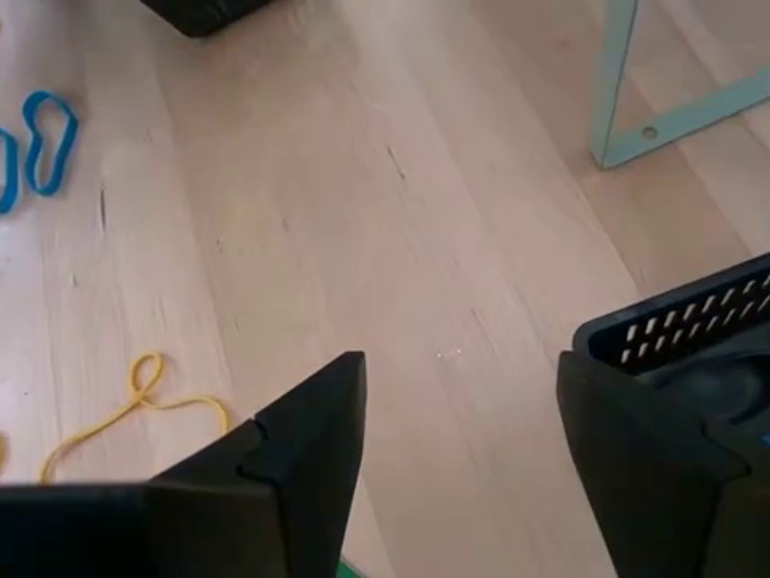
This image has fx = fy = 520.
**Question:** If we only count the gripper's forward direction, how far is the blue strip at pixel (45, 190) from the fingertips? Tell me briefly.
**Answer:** The blue strip at pixel (45, 190): 0.213 meters.

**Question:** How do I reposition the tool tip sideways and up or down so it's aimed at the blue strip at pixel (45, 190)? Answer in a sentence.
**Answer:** Shift it 0.234 meters left and 0.001 meters up.

